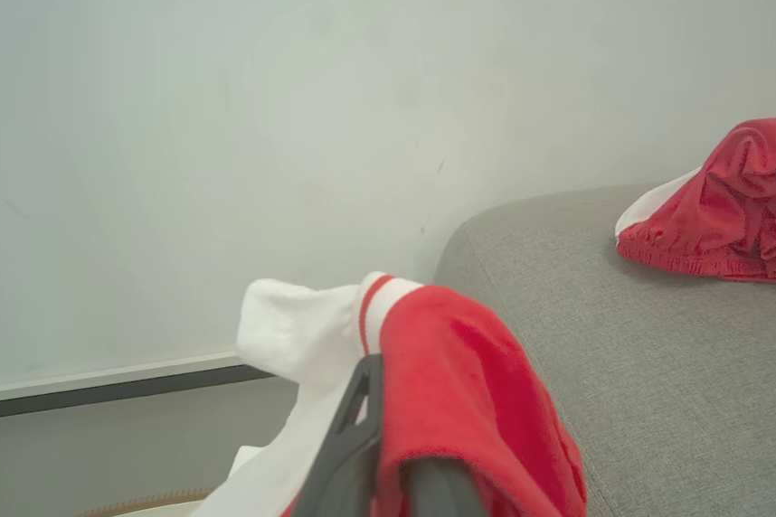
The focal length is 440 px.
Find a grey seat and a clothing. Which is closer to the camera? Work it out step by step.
Grey seat: at (770, 404), depth ~ 25.3 cm
Clothing: at (765, 216), depth ~ 30.2 cm
Comparison: 25.3 < 30.2
Closer to the camera: grey seat
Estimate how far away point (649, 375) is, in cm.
28.9
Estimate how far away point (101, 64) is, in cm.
48.0
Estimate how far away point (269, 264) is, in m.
0.660
